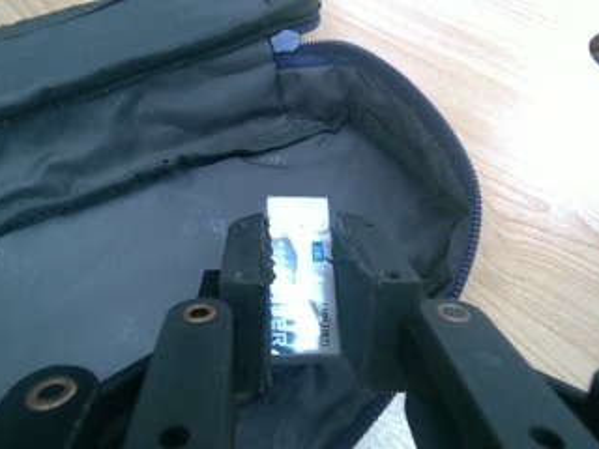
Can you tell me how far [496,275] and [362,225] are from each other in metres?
0.084

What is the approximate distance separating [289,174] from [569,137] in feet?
0.443

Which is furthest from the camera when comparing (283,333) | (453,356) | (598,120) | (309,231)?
(598,120)

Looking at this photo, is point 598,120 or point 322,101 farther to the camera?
point 598,120

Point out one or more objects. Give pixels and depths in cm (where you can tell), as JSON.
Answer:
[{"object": "white eraser", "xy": [296, 214]}, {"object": "case", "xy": [154, 236], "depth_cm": 15.1}]

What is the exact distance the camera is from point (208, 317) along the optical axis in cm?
6.9

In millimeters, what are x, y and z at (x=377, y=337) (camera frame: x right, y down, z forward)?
(15, 22, 79)

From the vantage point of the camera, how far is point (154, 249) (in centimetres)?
14.9

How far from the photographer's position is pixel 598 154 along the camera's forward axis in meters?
0.195

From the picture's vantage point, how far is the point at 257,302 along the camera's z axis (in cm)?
7.6

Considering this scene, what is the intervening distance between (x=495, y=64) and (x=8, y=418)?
9.85 inches

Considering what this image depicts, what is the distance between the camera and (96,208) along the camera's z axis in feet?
0.509

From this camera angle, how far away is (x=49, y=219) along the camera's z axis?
0.492 feet

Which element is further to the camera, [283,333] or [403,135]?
[403,135]

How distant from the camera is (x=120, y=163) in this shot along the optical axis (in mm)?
165

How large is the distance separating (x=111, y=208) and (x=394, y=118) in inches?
4.64

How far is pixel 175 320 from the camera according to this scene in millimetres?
67

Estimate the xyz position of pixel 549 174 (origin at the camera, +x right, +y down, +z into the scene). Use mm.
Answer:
(109, -22, 187)
